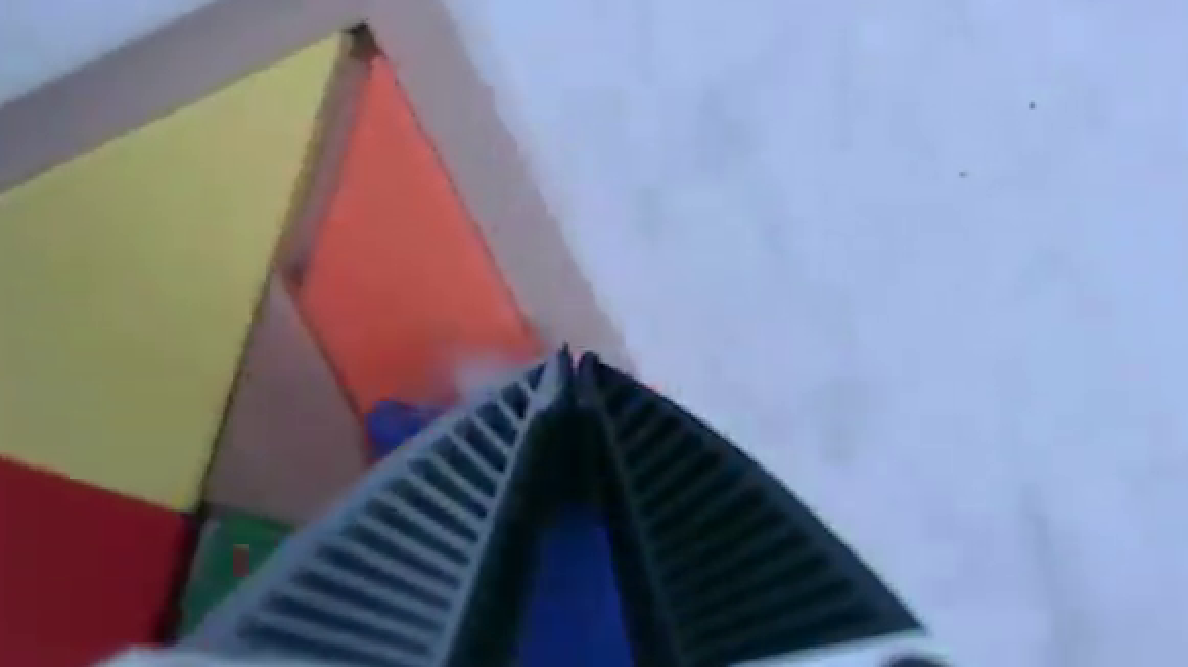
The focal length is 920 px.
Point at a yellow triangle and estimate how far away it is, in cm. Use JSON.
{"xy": [138, 258], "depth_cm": 12.0}
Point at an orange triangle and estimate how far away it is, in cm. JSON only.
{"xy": [403, 258], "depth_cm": 12.2}
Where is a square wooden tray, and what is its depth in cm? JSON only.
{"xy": [459, 117], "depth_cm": 12.0}
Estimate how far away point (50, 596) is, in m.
0.126
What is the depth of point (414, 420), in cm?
12.3
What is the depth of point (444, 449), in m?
0.104
